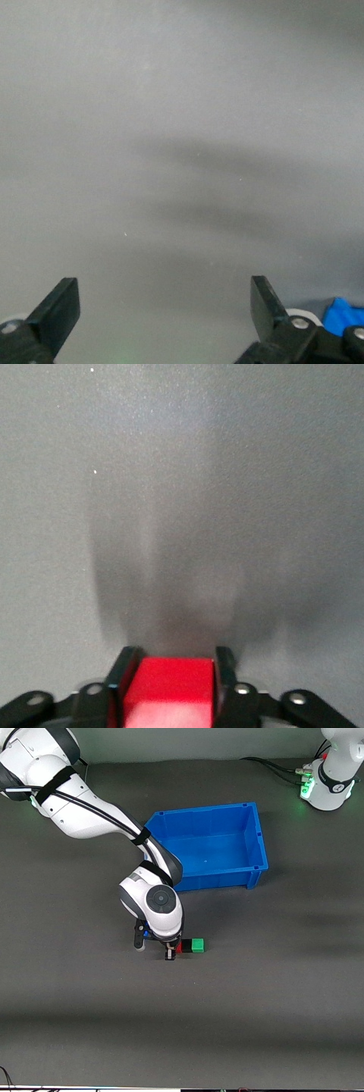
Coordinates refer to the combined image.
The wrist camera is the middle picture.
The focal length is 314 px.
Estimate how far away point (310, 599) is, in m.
0.150
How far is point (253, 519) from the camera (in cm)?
14.7
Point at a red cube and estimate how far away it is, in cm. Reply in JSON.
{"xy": [170, 700], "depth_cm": 12.0}
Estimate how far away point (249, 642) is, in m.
0.155
